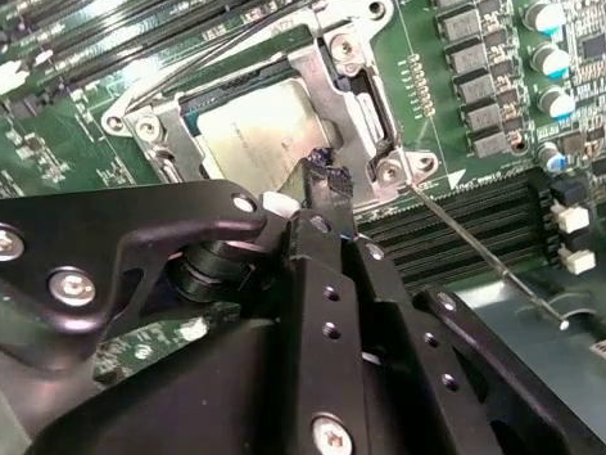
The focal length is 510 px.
Identify the one closer to the camera: pixel column 396, row 284 or the cpu cover @ column 352, row 80.
a) pixel column 396, row 284 b) the cpu cover @ column 352, row 80

a) pixel column 396, row 284

From the camera, how far is pixel column 511, row 4?
a) 6.9 centimetres b) 15.2 centimetres

b) 15.2 centimetres

distance from pixel column 177, row 212 to the socket @ column 253, row 136?
a) 7.6 centimetres b) 4.2 centimetres

a) 7.6 centimetres

Can you tell how far pixel column 177, row 212 is from the camera?
a) 5.8 centimetres b) 16.4 centimetres c) 3.4 centimetres d) 9.7 centimetres

d) 9.7 centimetres

Work out how far the socket @ column 253, row 136 is from the camera's viewpoint.
a) 16.8 centimetres b) 24.7 centimetres c) 53.5 centimetres d) 36.4 centimetres

a) 16.8 centimetres

